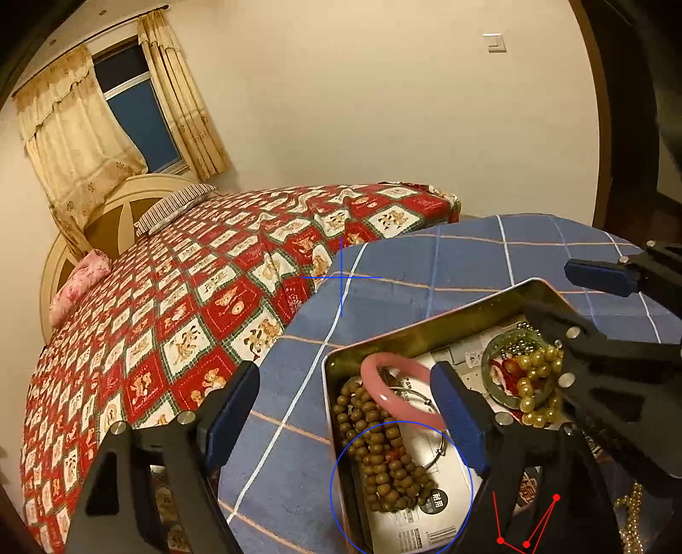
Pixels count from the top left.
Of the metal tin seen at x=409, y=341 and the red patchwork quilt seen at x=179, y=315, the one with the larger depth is the red patchwork quilt.
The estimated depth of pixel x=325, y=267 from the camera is 14.4 in.
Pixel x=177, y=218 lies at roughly 55.6 in from the camera.
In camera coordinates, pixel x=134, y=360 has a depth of 12.6 in.
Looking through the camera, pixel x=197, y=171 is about 65.7 in away.
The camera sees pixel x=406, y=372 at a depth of 7.9 in.
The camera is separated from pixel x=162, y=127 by 55.6 in.
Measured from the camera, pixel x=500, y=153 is 37.6 in away.
